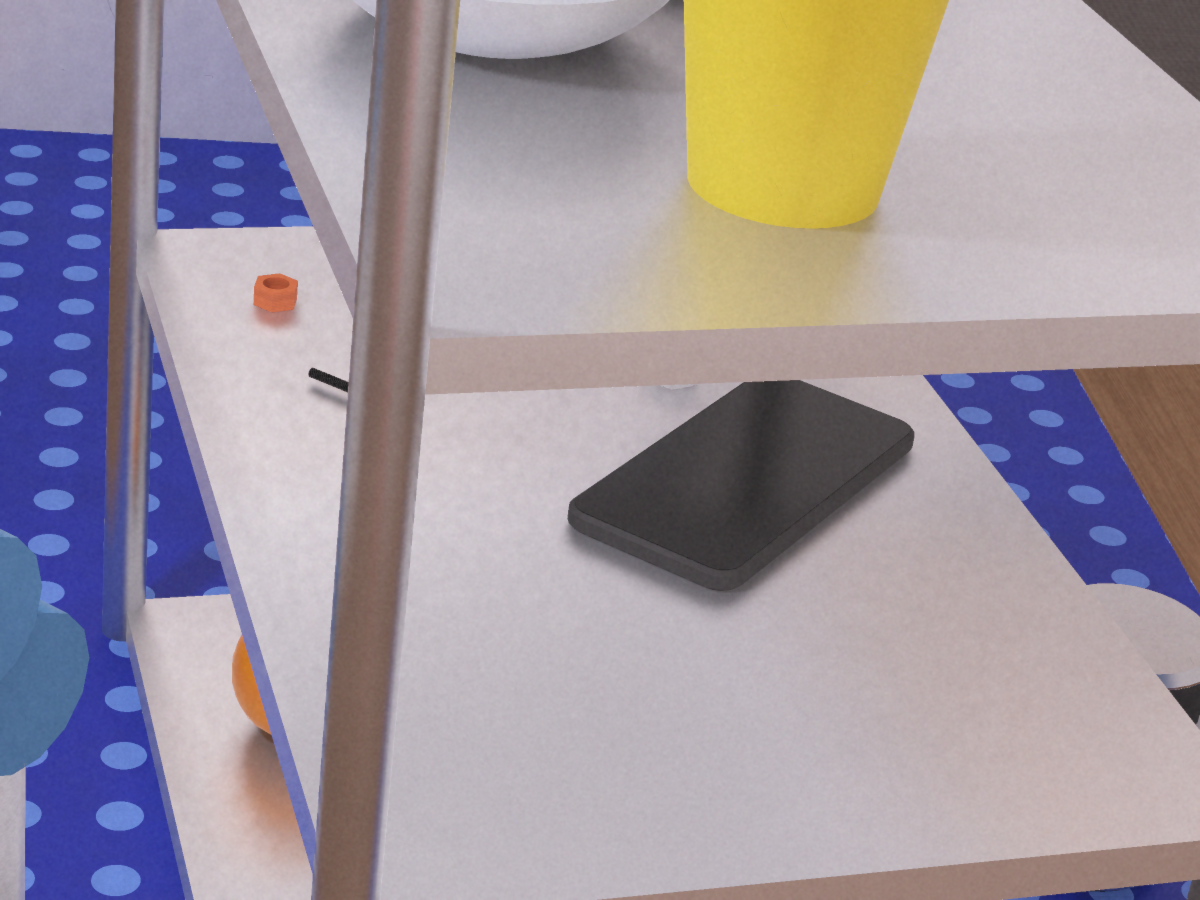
Query: Checking: how far is the nut at pixel (275, 292) from the phone at pixel (741, 480) in inches? Leave out the unit.
Result: 8.3
Query: What's the distance to the spot at (32, 844) from the camera position in inches? Leave out the unit.
Result: 41.7
Query: what depth is the nut at pixel (275, 292) at
Answer in inches. Leave out the unit.
Result: 41.2
Query: What's the spatial distance between the spot at (19, 810) and the spot at (243, 839) in inches? Leave out the unit.
Result: 7.6
